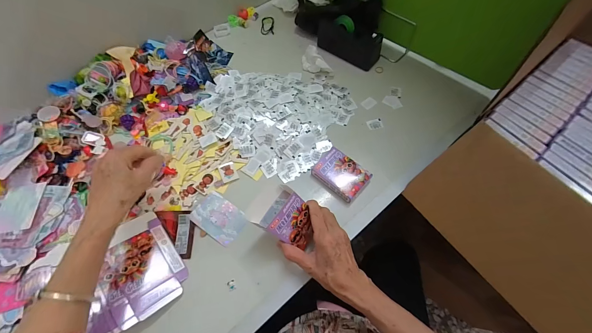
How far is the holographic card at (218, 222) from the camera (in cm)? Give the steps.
Endpoints: (195, 201), (238, 234)
Real size ≈ 9.5 cm
Apparent size = √((238 − 195)² + (234 − 201)²) = 54 px
Focal length ≈ 250 px
Depth = focal length × real size ÷ apparent size = 250 × 9.5 ÷ 54 = 44.0 cm
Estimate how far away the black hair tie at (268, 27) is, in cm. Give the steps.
Endpoints: (267, 16), (267, 34)
Real size ≈ 4.8 cm
Apparent size = 34 − 16 = 18 px
Depth = focal length × real size ÷ apparent size = 250 × 4.8 ÷ 18 = 66.7 cm
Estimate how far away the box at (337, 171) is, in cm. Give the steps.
Endpoints: (320, 157), (362, 190)
Real size ≈ 9.8 cm
Apparent size = √((362 − 320)² + (190 − 157)²) = 53 px
Depth = focal length × real size ÷ apparent size = 250 × 9.8 ÷ 53 = 46.2 cm
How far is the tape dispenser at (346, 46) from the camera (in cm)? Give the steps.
Endpoints: (316, 36), (380, 54)
Real size ≈ 15.4 cm
Apparent size = √((380 − 316)² + (54 − 36)²) = 66 px
Depth = focal length × real size ÷ apparent size = 250 × 15.4 ÷ 66 = 58.3 cm
